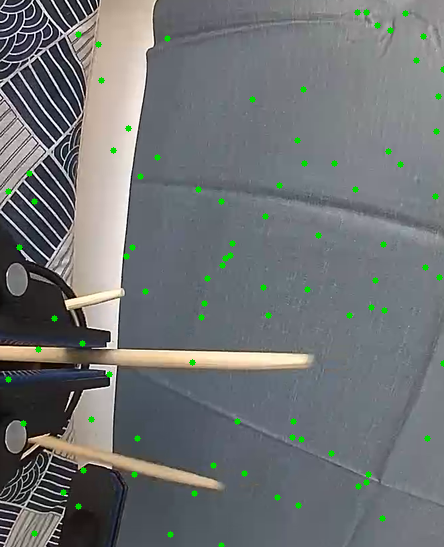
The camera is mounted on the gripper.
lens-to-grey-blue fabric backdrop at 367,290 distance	29.4 cm
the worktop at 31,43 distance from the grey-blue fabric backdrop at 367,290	32.6 cm
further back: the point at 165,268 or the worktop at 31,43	the point at 165,268
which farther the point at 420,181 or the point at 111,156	the point at 111,156
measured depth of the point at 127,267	42.3 cm
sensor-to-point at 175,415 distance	40.9 cm
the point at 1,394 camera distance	7.1 cm
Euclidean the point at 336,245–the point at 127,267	21.9 cm
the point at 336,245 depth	30.3 cm
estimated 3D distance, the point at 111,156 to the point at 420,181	28.2 cm
